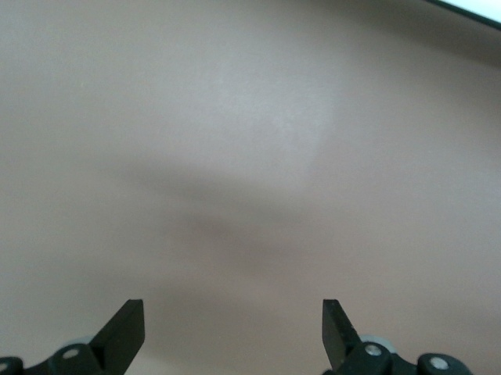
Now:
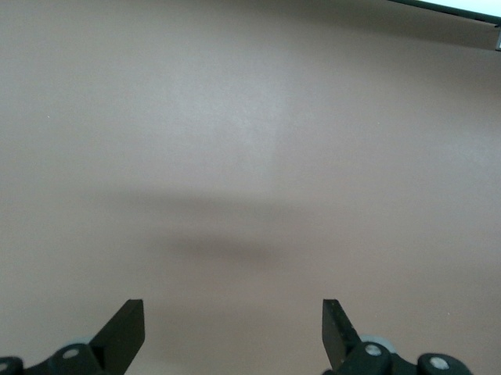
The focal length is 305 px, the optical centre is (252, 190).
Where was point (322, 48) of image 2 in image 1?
[384, 60]
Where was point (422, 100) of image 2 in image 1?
[483, 134]
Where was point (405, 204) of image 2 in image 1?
[441, 243]
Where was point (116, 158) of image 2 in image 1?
[144, 140]
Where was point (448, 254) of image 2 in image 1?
[476, 304]
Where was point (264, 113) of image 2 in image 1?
[309, 120]
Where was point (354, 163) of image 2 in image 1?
[394, 190]
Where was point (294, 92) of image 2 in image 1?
[345, 102]
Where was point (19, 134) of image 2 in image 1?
[49, 98]
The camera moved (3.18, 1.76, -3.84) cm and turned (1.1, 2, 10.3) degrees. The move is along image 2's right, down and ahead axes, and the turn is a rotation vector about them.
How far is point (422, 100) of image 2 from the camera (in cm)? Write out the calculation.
Same point in image 1: (483, 134)
Lens distortion: small
Without the rotation = (483, 134) rotated by (-1.1, -2, -10.3) degrees = (453, 103)
Shift in x = 453 - 422 = 31 px
Pixels from centre = 453 - 252 = 201 px
Depth = (focal length * move right - pixels from centre * move ahead) / shift = (305 * 3.18 - 201 * (-3.84)) / 31 = (969.9 - (-771.84)) / 31 = 1741.74 / 31 = 56.2 cm
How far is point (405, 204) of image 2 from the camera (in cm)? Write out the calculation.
Same point in image 1: (441, 243)
Lens distortion: small
Without the rotation = (441, 243) rotated by (-1.1, -2, -10.3) degrees = (434, 215)
Shift in x = 434 - 405 = 29 px
Pixels from centre = 434 - 252 = 182 px
Depth = (focal length * move right - pixels from centre * move ahead) / shift = (305 * 3.18 - 182 * (-3.84)) / 29 = (969.9 - (-698.88)) / 29 = 1668.78 / 29 = 57.5 cm
